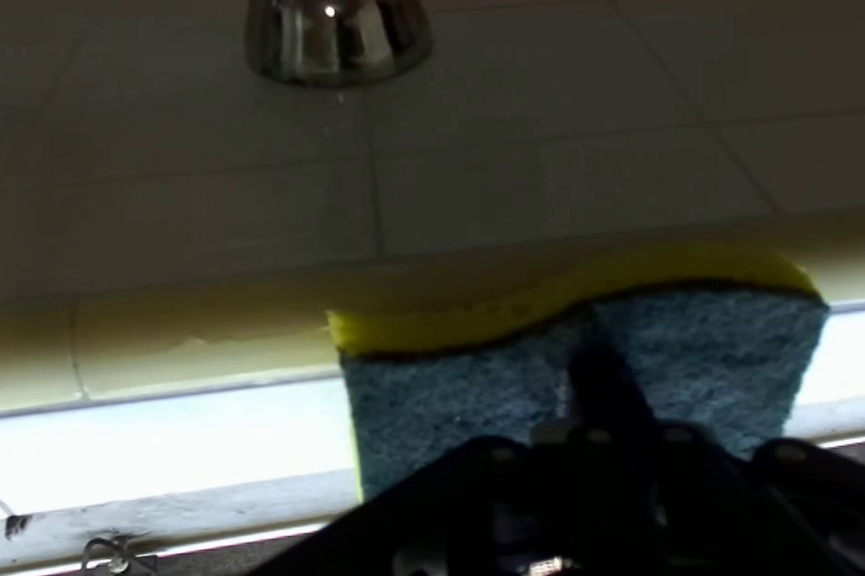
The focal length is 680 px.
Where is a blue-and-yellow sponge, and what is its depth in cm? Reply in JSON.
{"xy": [703, 358], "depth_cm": 16.4}
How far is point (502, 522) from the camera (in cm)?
12.0
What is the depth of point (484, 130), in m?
0.217
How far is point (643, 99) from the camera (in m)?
0.230
